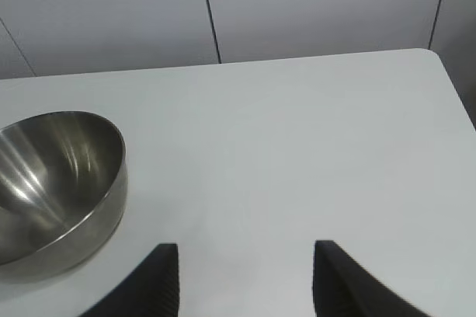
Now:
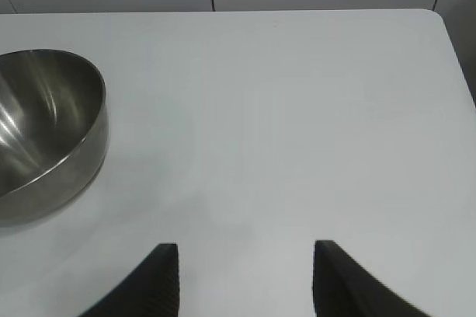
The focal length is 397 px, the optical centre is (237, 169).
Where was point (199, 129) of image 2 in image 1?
[213, 177]
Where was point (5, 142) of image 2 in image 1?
[29, 199]
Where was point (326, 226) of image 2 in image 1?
hidden
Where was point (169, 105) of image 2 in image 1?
[183, 155]
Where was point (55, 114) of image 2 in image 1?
[77, 170]
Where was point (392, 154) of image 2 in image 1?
[402, 193]
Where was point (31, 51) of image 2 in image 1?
[54, 114]
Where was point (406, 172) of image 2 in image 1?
[418, 211]
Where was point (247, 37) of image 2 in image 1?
[254, 88]
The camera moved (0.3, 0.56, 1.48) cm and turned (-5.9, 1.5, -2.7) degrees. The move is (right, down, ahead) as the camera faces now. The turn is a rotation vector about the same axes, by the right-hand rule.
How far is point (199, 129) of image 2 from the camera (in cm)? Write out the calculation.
Match in image 1: (213, 177)
Lens distortion: small
With the camera's turn undone = (213, 177) rotated by (5.9, -1.5, 2.7) degrees = (203, 135)
Shift in y = 135 - 129 = 6 px, too small to triangulate
Depth by eye ≈ 44.8 cm
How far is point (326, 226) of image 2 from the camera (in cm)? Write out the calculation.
Match in image 1: hidden, so can't triangulate
Depth by eye ≈ 35.8 cm
